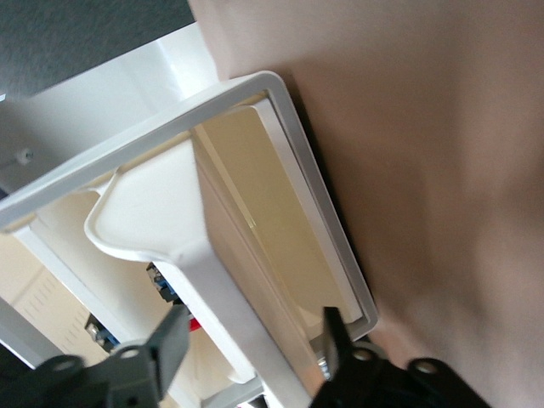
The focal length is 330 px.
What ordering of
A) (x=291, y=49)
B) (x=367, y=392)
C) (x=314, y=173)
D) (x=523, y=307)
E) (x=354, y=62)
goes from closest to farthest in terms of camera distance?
(x=367, y=392), (x=523, y=307), (x=354, y=62), (x=291, y=49), (x=314, y=173)

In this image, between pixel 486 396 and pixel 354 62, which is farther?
pixel 486 396

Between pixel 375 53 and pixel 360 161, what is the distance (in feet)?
0.25

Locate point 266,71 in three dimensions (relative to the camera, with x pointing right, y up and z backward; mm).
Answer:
(-6, 98, -237)

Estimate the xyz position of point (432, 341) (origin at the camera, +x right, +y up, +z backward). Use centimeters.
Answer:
(11.0, -9.3, -22.8)

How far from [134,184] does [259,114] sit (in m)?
0.11

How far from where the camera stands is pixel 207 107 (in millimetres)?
235

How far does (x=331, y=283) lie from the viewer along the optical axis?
13.43 inches

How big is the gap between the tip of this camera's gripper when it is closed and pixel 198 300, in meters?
0.14

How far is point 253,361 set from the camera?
0.14 m

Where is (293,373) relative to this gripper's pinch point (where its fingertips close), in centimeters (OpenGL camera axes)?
(1.9, -1.3, 1.6)

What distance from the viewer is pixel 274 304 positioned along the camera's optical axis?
191mm

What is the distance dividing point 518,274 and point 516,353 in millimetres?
47

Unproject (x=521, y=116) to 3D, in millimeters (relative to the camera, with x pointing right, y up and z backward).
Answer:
(64, 24, -84)

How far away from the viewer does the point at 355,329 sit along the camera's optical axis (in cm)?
35.2

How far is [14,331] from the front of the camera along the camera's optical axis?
24.7 centimetres

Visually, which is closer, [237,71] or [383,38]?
[383,38]

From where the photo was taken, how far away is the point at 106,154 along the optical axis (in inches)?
9.10

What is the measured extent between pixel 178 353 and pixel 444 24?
158 mm

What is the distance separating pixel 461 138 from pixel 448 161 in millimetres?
14

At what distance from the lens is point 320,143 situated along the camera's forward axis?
258 mm

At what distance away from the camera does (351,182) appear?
23.3 cm

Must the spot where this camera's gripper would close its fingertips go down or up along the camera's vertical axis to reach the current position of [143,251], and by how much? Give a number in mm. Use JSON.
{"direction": "up", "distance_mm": 47}

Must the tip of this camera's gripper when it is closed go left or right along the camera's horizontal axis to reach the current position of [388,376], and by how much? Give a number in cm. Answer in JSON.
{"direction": "right", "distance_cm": 4.8}

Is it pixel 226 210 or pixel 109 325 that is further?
pixel 109 325

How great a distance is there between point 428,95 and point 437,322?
15.0 centimetres

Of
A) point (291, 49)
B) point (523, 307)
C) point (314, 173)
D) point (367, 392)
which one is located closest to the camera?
point (367, 392)
